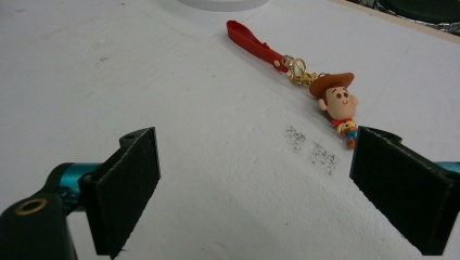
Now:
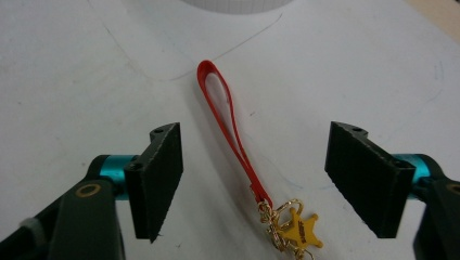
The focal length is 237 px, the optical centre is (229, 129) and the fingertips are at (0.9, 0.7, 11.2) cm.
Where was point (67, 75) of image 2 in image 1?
[147, 42]
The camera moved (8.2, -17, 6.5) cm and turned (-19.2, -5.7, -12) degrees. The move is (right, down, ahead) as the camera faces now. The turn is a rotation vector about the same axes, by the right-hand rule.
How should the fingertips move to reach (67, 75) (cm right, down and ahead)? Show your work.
Same point in image 1: (147, 42)
Lens distortion: small
With the camera's turn undone = (147, 42) rotated by (19.2, 5.7, 12) degrees = (190, -78)
Disparity in y = -78 - 75 = -153 px
Pixels from centre = -78 - 129 = -207 px
Depth = (focal length * move down - pixels from centre * move ahead) / disparity = (237 * (-17) - (-207) * 6.5) / (-153) = (-4029 - (-1345.5)) / (-153) = -2683.5 / (-153) = 17.5 cm
Right of the camera: about -12.1 cm
Down from the camera: about -4.1 cm
Offset = (right, down, depth) - fingertips = (-12.1, -4.1, 17.5) - (0.9, 0.7, 11.2) = (-13.0, -4.8, 6.3) cm
Between the fingers? no
